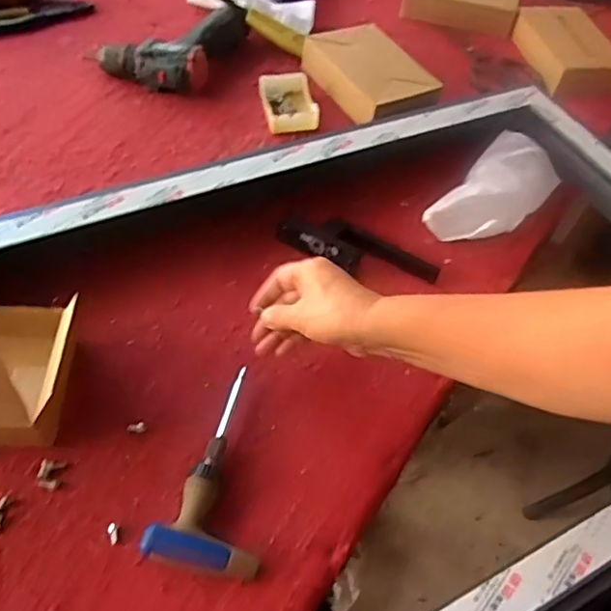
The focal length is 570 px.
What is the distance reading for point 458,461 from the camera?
1.332 meters

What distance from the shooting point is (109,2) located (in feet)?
3.117

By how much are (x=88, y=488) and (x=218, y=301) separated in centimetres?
22.6

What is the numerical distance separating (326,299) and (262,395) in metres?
0.132

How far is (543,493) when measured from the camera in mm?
1316

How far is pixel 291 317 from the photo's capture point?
48.1 centimetres

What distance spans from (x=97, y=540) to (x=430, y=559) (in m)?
1.017

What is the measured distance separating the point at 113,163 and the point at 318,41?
35.8 cm

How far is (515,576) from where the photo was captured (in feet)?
1.292

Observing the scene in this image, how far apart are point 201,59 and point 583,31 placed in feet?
2.058

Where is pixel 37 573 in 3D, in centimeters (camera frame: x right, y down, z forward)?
(-20.6, 20.6, 42.1)

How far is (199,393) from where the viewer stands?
528 millimetres

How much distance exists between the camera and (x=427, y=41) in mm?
1017

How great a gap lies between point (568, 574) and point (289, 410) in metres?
0.260

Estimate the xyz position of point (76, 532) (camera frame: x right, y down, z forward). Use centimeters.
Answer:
(-18.3, 18.2, 44.2)

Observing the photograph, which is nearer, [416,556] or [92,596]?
[92,596]

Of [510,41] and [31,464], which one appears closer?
[31,464]

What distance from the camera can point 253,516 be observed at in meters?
0.459

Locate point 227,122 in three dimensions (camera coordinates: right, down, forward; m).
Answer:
(-0.108, -0.253, 0.806)

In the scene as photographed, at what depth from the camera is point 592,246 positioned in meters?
0.793

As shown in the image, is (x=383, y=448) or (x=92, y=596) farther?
(x=383, y=448)

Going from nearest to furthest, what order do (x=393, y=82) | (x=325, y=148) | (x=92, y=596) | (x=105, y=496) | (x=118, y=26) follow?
(x=92, y=596)
(x=105, y=496)
(x=325, y=148)
(x=393, y=82)
(x=118, y=26)

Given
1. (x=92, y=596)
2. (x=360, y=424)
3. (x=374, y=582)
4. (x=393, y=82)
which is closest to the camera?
(x=92, y=596)
